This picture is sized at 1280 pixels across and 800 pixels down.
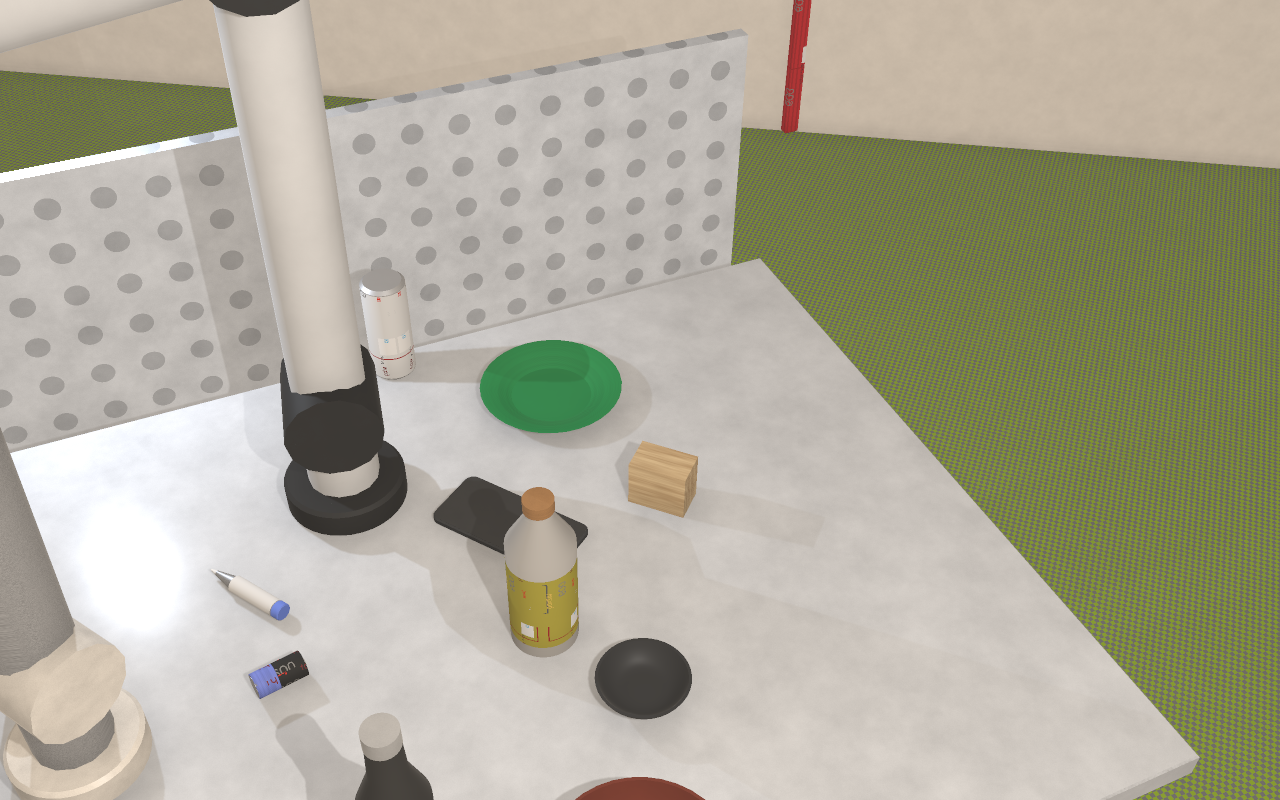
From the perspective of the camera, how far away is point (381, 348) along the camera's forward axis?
1548mm

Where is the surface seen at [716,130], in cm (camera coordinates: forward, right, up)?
(174.4, 10.2, 36.1)

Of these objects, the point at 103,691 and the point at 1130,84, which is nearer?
the point at 103,691

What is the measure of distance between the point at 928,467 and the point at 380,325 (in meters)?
0.655

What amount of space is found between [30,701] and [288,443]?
1.166 feet

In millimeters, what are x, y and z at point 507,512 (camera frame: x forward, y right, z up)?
(1412, -144, -122)

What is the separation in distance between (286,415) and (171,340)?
37.7 centimetres

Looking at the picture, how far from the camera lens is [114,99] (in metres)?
3.900

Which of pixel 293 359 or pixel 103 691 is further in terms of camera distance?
pixel 293 359

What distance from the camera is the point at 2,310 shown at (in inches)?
58.09

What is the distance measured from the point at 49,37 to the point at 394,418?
0.624m

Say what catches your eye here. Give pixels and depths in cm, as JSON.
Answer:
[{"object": "battery", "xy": [278, 674], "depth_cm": 123.1}, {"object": "can", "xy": [388, 323], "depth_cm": 152.3}]

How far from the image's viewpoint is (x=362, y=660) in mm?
1273

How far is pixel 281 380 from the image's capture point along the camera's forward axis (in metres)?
1.357

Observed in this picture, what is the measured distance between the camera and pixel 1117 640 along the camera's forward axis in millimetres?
2444

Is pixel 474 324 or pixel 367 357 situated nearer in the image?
pixel 367 357

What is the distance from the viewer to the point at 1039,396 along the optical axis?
9.707 ft

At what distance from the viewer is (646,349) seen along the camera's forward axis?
163.6 cm
